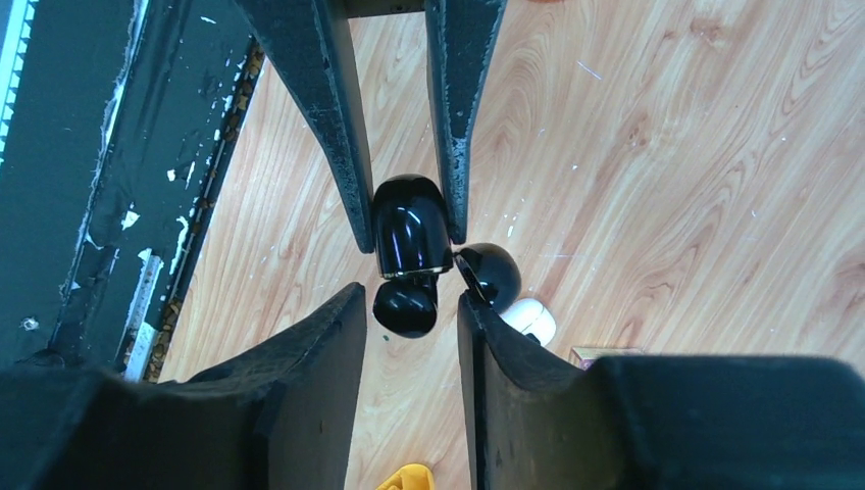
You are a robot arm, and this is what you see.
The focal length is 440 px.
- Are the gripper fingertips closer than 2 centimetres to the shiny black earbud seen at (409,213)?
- nope
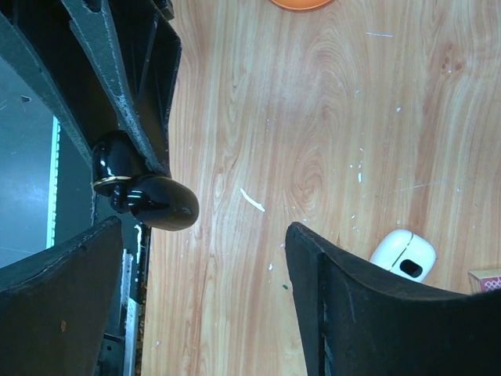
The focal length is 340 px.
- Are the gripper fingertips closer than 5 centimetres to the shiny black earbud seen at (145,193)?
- yep
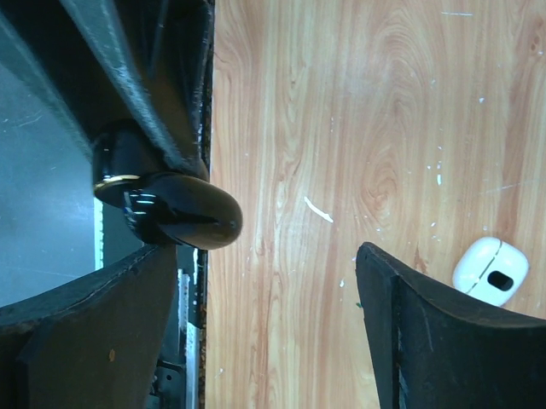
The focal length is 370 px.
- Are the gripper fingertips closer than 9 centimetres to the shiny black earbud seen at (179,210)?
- yep
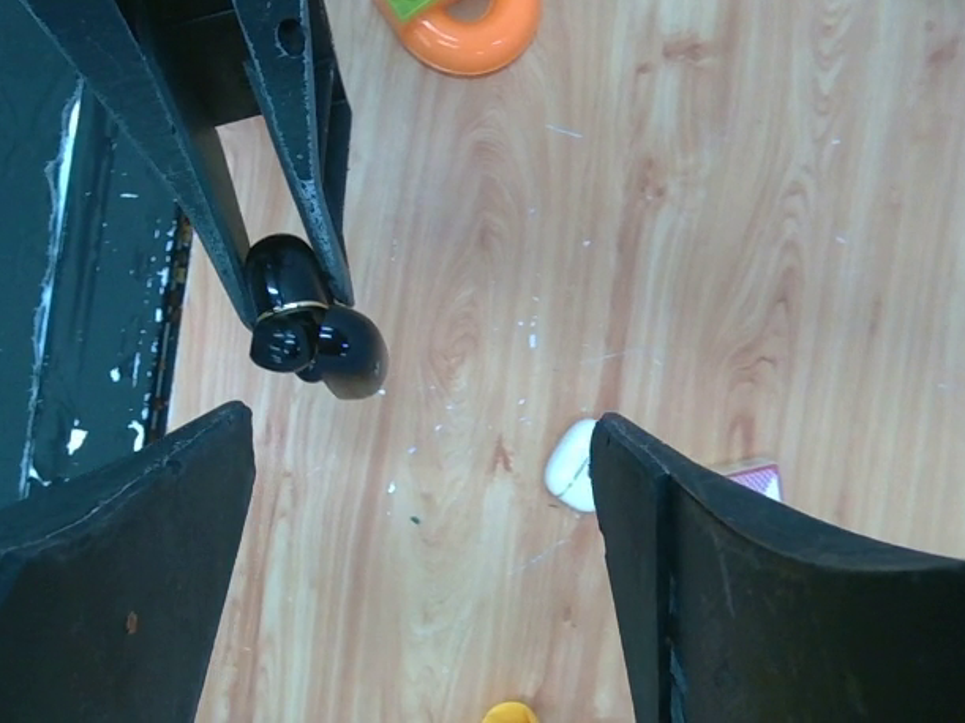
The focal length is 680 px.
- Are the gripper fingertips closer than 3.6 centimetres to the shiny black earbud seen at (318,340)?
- nope
